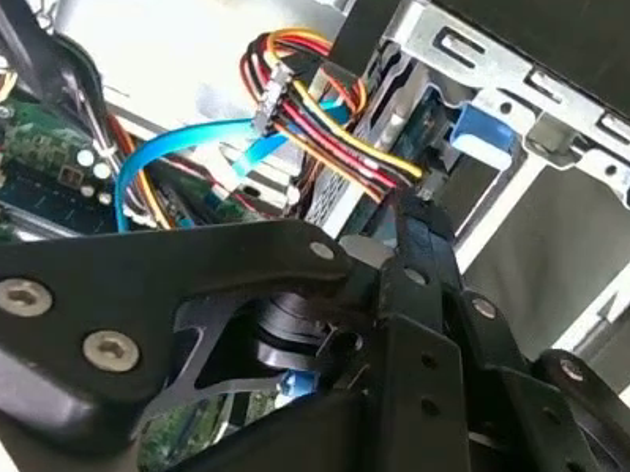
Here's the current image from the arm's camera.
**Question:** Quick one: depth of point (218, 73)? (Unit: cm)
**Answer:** 32.3 cm.

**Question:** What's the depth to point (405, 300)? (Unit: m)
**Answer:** 0.113 m.

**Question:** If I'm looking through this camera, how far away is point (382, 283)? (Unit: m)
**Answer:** 0.116 m.

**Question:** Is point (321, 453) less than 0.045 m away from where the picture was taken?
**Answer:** No.

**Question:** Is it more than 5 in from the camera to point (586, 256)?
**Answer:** Yes.

